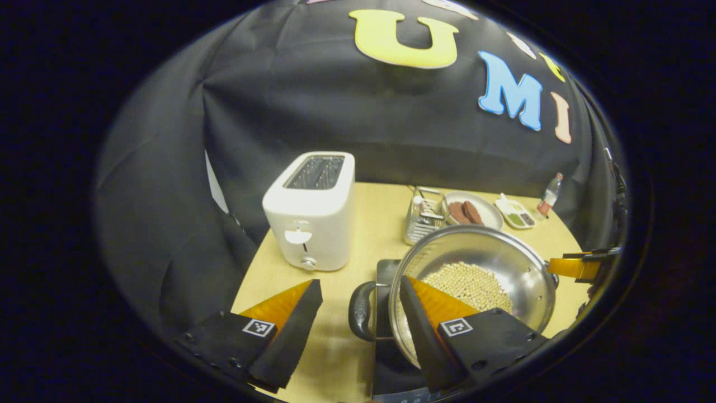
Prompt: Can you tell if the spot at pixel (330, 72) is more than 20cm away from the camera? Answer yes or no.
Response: yes

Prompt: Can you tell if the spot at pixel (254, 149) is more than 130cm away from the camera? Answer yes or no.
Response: no

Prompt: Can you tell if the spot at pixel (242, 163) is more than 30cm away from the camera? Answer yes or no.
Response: yes

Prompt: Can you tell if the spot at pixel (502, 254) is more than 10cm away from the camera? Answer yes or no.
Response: yes

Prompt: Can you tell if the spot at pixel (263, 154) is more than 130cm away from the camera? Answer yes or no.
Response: no

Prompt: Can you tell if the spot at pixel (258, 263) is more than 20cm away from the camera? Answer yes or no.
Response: yes

